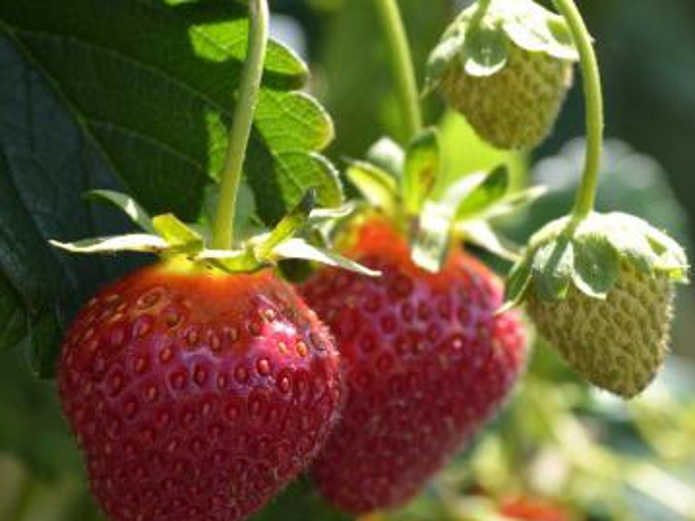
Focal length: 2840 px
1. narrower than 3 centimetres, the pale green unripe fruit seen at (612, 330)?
yes
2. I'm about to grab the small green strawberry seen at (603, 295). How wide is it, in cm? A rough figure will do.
Best guess: 2 centimetres.
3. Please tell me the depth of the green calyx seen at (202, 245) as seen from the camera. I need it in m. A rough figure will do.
Roughly 0.33 metres.
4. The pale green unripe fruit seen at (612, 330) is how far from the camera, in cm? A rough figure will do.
34 centimetres.
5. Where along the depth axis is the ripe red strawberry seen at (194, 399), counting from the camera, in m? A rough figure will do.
That's 0.32 metres.
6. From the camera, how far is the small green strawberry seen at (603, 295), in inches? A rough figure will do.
13 inches from the camera.
